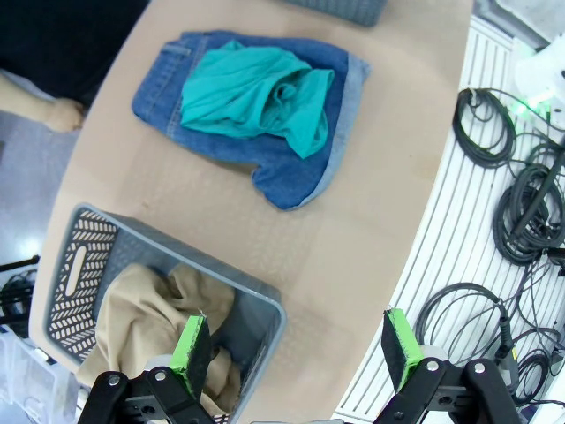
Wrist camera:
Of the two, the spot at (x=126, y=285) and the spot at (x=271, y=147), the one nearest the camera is the spot at (x=126, y=285).
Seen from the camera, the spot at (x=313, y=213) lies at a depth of 0.468 m.
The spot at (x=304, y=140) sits 0.404 m from the camera.
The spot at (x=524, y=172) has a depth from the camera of 0.561 m.
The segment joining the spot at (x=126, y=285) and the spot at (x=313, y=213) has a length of 0.277 m.
